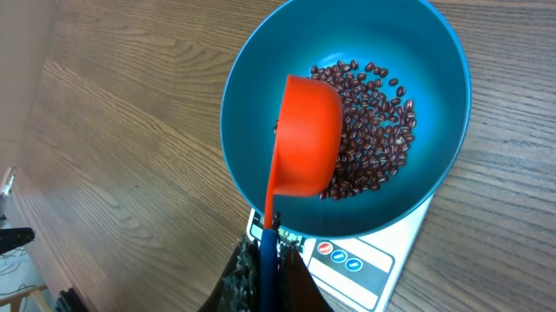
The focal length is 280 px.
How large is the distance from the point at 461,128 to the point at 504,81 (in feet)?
0.40

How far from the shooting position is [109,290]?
463mm

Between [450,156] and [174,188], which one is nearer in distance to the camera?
[450,156]

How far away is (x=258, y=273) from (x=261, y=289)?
10 millimetres

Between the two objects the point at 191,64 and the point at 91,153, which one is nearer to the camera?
the point at 191,64

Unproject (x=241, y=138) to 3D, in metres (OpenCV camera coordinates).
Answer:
(-0.028, -0.014, 0.237)

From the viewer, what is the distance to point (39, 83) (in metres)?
0.69

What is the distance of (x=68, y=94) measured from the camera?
602mm

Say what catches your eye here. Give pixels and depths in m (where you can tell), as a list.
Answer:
- beans (373, 130): 0.217 m
- orange scoop (306, 138)
- bowl (434, 78): 0.184 m

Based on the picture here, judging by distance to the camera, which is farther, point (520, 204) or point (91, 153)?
point (91, 153)

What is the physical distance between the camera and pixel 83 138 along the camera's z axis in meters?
0.55

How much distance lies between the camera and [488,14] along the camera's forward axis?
224mm

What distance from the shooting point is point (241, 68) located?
0.23m

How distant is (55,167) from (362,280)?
0.67m

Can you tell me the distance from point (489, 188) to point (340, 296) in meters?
0.15

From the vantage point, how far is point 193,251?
14.58 inches

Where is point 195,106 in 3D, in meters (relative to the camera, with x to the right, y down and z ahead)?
(-0.112, -0.068, 0.392)

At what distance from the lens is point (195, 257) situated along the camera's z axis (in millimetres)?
367
